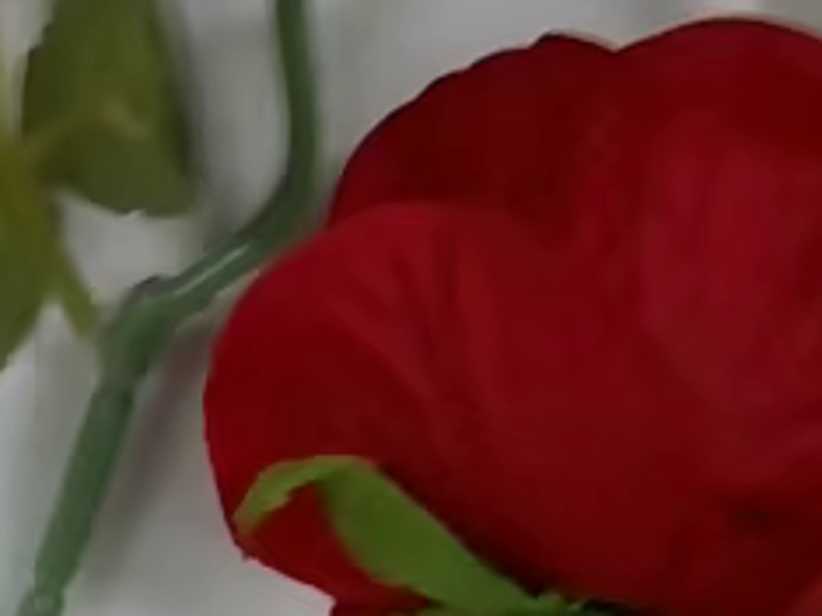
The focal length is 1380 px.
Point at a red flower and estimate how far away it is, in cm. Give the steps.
Pixel: (722, 334)
Edges: (584, 600), (745, 23)
Apparent span = sqrt((745 - 584)**2 + (600 - 23)**2) = 599 px
True span ~ 5.8 cm
Distance = focal length * true span / apparent span = 1380 * 5.8 / 599 = 13.4 cm
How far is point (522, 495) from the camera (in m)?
0.129
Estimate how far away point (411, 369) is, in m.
0.127
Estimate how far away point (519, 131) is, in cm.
12.8
